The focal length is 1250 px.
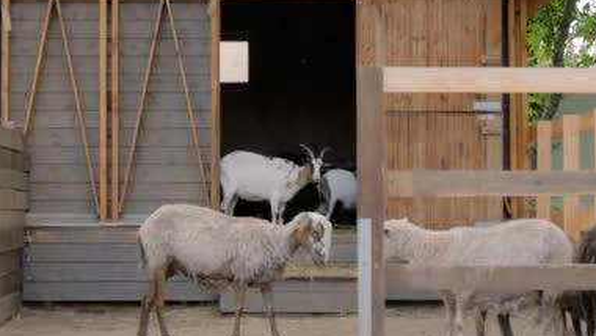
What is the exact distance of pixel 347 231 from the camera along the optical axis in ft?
51.7

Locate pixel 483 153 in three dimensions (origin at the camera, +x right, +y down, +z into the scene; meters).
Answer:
(2.00, -0.16, 13.49)

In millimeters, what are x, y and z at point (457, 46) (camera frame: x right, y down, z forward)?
(1732, -1323, 13625)

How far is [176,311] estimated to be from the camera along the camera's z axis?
43.6ft

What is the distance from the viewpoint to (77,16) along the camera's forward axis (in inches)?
541

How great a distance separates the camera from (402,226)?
1025cm

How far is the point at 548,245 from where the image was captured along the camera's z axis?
9.93 m

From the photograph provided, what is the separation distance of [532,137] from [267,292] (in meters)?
7.19

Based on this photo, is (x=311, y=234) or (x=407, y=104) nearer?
(x=311, y=234)

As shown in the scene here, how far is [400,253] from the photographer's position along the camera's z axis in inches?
401

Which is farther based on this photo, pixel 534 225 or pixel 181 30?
pixel 181 30

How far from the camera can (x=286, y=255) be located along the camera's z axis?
10.7 metres

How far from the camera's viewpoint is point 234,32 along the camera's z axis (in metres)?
20.6

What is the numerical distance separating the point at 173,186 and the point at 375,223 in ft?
25.6

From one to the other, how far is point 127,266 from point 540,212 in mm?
4387

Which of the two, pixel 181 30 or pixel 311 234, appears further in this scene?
pixel 181 30

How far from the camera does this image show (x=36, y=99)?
1373cm

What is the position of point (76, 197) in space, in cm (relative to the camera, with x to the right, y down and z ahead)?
(-244, 32, 1372)

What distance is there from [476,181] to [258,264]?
4773mm

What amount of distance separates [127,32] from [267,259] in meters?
4.10

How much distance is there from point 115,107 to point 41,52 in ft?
3.29
